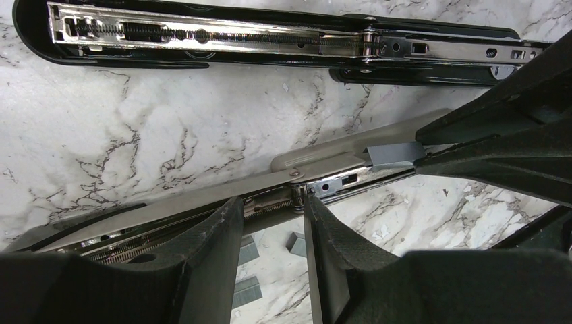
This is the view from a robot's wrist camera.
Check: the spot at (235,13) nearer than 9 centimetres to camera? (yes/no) no
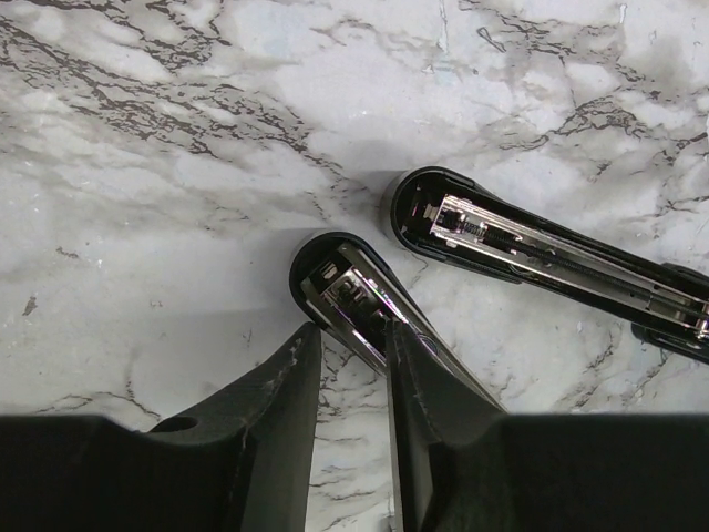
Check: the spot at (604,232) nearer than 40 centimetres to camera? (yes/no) yes
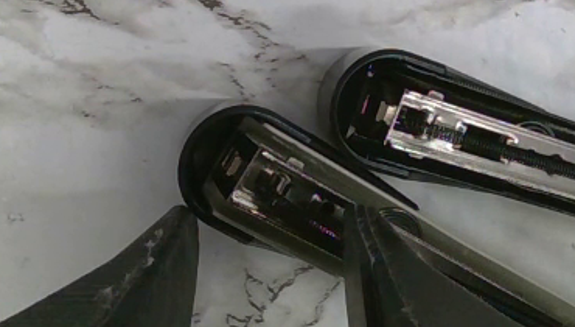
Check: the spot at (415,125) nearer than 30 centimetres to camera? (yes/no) yes
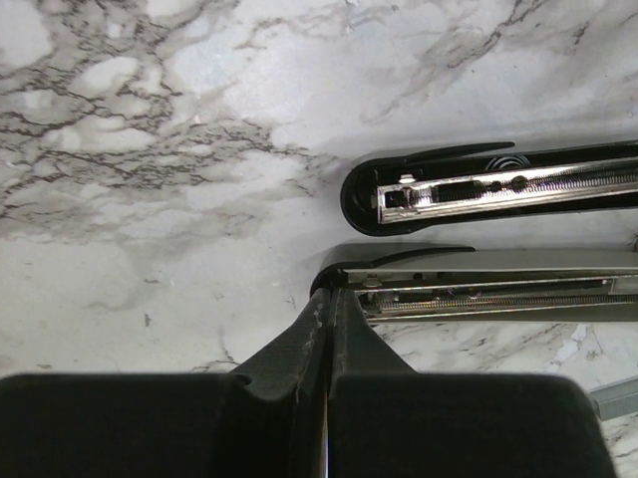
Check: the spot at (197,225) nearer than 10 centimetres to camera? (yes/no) no
